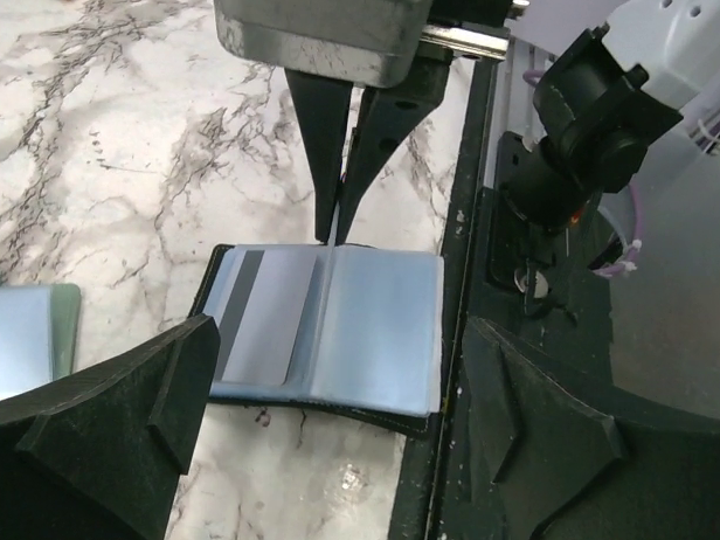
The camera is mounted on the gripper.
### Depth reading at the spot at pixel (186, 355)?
0.125 m

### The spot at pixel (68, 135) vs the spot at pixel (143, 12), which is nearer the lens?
the spot at pixel (68, 135)

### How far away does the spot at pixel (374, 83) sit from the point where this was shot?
0.097 m

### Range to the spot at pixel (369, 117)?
0.164 m

